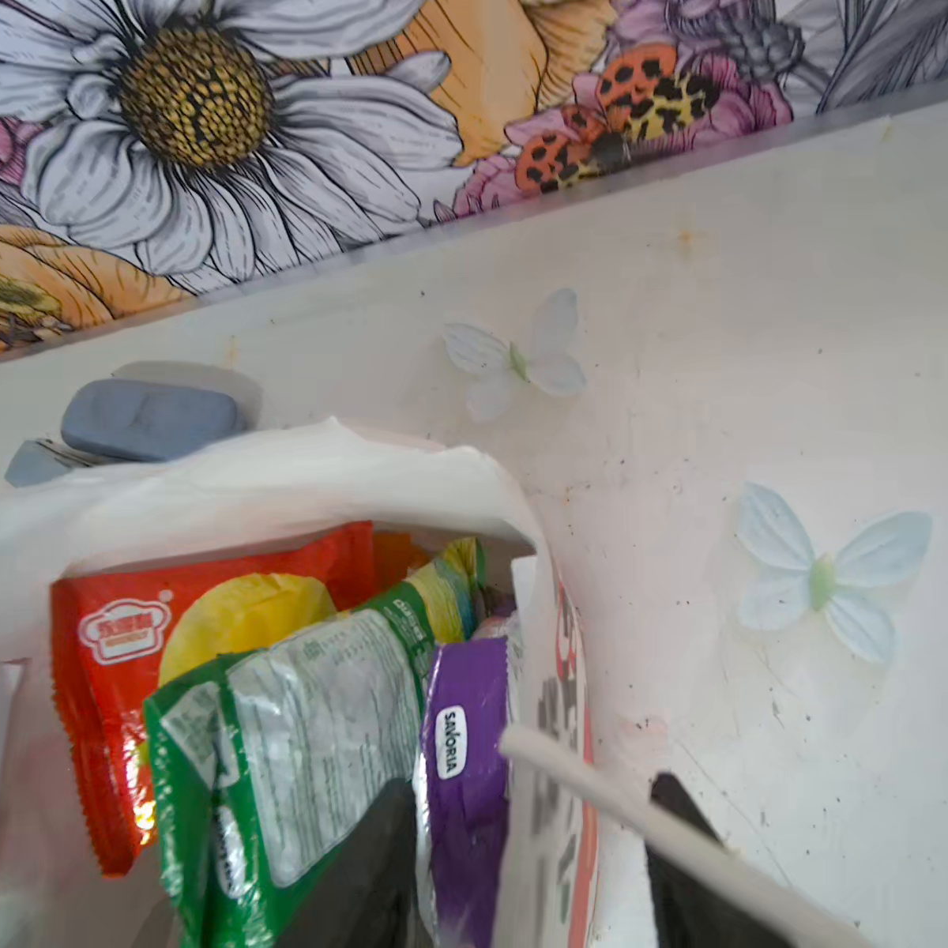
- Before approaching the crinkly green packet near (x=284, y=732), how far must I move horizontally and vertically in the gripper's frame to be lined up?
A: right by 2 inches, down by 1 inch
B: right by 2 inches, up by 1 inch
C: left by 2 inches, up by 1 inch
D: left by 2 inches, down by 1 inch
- D
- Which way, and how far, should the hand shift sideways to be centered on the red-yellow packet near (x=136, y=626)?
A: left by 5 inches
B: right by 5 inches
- A
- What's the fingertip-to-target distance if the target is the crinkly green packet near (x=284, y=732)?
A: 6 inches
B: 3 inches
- B
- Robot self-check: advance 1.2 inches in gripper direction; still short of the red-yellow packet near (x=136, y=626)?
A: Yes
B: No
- A
